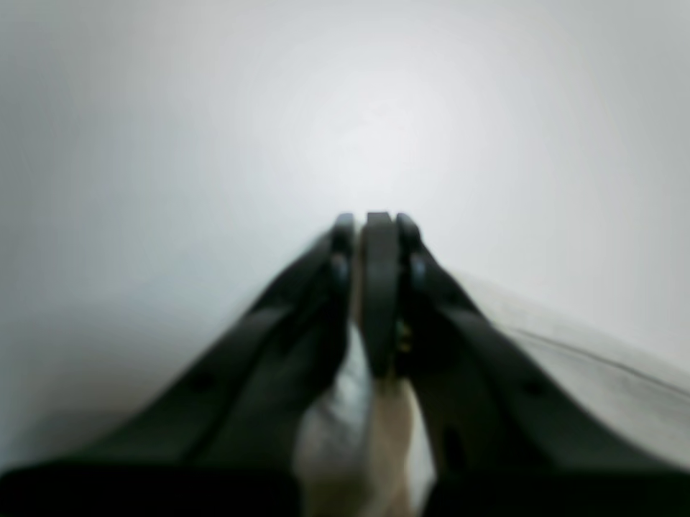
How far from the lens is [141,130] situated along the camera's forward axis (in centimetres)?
13.4

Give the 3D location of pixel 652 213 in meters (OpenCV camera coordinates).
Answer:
(0.122, -0.018, 0.148)

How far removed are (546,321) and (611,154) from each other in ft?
0.233

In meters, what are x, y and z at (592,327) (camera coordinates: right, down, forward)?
(0.096, 0.027, 0.145)

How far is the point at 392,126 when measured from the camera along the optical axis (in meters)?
0.141

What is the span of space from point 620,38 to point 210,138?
0.163m

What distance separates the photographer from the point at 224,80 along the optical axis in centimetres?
13.7

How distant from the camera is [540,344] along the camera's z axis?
14.2cm

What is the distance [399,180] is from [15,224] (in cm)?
12.8

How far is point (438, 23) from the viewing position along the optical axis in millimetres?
144

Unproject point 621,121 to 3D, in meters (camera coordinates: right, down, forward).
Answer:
(0.109, -0.054, 0.148)

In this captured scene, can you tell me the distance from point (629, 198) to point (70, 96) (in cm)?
20.5

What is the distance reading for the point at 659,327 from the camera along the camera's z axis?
0.147 metres

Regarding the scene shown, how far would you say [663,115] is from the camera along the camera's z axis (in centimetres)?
15.0

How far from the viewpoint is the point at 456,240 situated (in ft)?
0.465

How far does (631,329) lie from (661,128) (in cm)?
8.2

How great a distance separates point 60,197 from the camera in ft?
0.433

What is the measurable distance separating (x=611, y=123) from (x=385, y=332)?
5.06 inches
